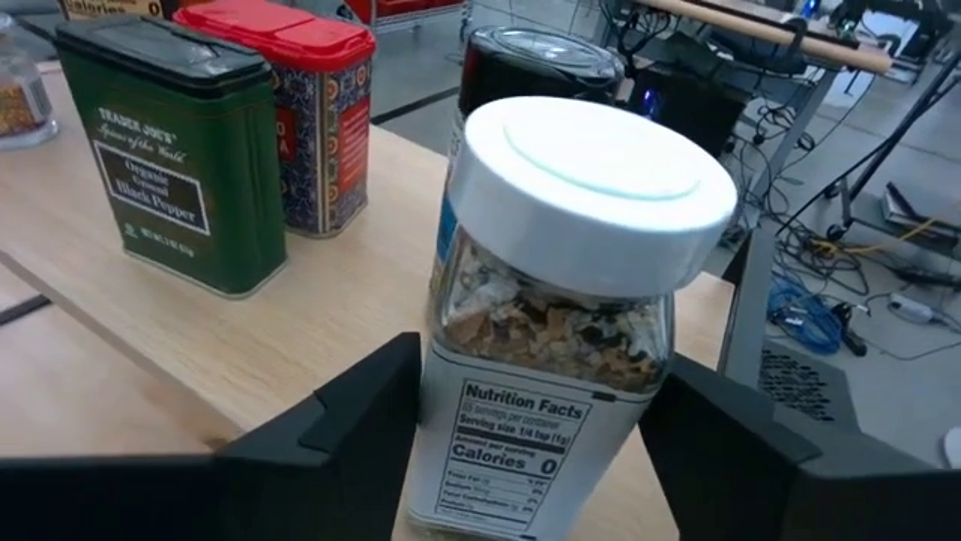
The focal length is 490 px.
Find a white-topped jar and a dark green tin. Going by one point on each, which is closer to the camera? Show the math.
White-topped jar: at (592, 197), depth ≈ 6.9 cm
Dark green tin: at (171, 90), depth ≈ 13.8 cm
Comparison: 6.9 < 13.8
Closer: white-topped jar
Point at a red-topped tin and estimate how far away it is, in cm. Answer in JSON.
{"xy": [316, 44], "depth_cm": 17.6}
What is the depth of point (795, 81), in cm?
212.8
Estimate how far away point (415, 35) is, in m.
3.588
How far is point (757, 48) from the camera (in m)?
2.066
